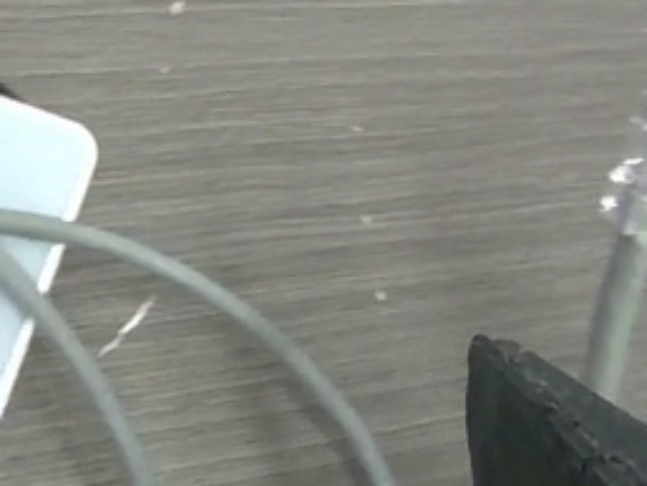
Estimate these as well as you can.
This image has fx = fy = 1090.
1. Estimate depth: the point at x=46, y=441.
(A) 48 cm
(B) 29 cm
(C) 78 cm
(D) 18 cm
(B) 29 cm
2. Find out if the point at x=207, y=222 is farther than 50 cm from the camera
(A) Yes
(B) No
(B) No
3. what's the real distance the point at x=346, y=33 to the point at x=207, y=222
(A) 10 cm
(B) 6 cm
(A) 10 cm
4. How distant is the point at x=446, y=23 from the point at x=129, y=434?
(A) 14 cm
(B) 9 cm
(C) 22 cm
(C) 22 cm
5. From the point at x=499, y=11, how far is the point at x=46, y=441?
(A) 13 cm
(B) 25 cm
(B) 25 cm
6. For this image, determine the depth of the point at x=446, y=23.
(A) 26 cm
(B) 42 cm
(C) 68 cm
(B) 42 cm
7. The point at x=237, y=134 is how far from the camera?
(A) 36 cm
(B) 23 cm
(A) 36 cm
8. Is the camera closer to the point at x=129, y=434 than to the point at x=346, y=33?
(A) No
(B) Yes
(B) Yes
